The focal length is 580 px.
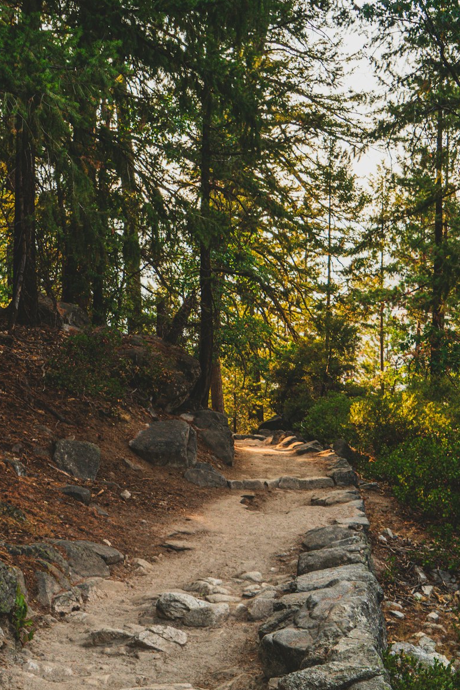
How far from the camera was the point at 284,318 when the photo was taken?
44.3 feet

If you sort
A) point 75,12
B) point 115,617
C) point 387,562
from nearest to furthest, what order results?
point 115,617
point 387,562
point 75,12

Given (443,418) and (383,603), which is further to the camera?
(443,418)

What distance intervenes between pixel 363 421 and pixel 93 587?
25.4 feet

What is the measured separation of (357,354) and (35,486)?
1632 centimetres

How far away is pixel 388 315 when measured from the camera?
13.0 m

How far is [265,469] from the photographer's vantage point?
10855 mm

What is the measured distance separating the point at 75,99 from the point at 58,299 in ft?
20.8

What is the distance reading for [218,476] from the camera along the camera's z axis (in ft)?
30.1

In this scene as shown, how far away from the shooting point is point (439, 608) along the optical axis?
559cm

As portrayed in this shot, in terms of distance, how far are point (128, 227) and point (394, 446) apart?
20.7 feet

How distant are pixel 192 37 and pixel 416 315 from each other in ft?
39.1

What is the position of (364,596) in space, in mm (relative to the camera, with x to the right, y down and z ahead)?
(901, 1689, 3822)

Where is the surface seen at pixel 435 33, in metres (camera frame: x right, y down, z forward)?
(2.75, -4.17, 7.86)

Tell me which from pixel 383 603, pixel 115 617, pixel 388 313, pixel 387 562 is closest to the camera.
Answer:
pixel 115 617

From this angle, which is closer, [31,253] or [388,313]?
[31,253]

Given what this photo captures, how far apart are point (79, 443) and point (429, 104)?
23.6ft

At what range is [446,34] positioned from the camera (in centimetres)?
809

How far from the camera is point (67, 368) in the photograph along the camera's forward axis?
884 cm

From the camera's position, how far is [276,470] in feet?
35.0

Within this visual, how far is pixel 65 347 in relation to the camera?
926 cm

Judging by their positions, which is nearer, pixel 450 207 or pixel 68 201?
pixel 68 201

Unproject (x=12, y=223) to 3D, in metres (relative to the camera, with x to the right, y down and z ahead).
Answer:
(-3.72, -2.08, 10.06)
